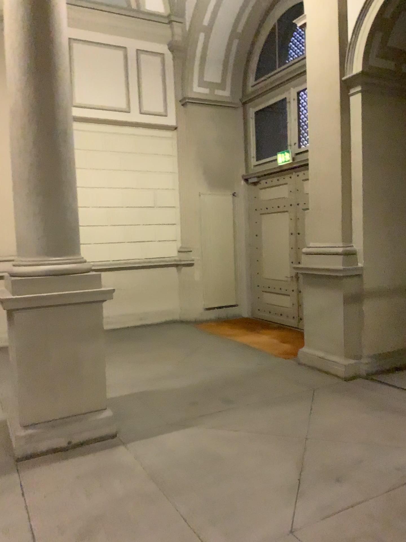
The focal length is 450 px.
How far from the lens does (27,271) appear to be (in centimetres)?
365

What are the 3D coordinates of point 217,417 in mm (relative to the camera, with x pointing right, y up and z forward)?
(148, -1427, 4238)

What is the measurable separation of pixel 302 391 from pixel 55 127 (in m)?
3.58

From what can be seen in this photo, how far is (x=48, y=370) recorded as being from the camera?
373cm

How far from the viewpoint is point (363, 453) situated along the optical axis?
3.48 metres

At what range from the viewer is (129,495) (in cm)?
303

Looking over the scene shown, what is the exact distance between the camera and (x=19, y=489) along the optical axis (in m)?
3.16

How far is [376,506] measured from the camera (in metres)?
2.82

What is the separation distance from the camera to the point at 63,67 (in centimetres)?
389

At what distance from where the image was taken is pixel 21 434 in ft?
11.9

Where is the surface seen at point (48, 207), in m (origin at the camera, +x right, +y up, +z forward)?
(-1.28, 0.48, 3.78)

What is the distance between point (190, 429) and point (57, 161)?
2590 mm

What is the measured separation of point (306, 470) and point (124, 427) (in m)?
1.66

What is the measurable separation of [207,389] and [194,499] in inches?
79.3

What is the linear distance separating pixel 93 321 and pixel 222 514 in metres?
1.86

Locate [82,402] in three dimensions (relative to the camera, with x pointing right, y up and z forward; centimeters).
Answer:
(-103, -118, 387)

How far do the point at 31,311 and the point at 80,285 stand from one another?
1.44ft

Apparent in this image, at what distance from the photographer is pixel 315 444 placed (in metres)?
3.64
